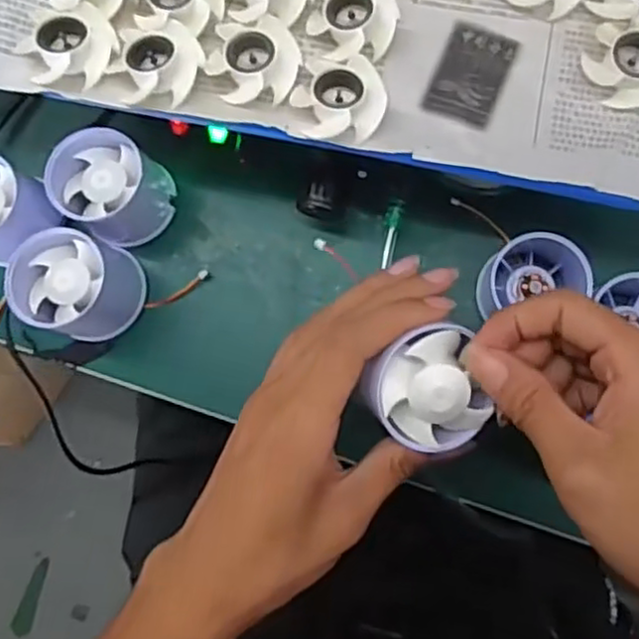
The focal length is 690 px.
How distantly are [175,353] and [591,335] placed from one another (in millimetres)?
254

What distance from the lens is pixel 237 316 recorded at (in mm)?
414

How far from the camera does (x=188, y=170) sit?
0.43m

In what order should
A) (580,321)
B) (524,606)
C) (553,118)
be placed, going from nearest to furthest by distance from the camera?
(580,321), (553,118), (524,606)

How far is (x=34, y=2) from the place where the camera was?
1.135ft

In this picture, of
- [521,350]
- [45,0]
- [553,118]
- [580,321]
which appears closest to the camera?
[580,321]

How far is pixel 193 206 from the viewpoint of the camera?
42.8 centimetres

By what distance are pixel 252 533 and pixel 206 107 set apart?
0.19 m

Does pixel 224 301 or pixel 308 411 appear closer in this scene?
pixel 308 411

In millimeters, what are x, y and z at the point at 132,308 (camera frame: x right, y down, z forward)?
(-106, -9, 420)

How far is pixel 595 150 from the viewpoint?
1.003 feet

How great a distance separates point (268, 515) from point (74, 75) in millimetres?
222

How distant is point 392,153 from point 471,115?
43mm

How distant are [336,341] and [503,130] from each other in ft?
0.43

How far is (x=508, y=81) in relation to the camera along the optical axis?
317 mm

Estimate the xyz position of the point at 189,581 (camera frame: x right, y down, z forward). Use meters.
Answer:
(-0.049, 0.101, 0.297)

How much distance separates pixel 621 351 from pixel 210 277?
250mm

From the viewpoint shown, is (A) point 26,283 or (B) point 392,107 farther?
(A) point 26,283

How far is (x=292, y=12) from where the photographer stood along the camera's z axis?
326mm

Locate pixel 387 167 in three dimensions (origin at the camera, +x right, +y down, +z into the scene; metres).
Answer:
(0.041, -0.092, 0.402)

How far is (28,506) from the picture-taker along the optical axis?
223.5 centimetres

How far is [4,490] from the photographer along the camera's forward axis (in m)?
2.17

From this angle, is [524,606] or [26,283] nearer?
[26,283]
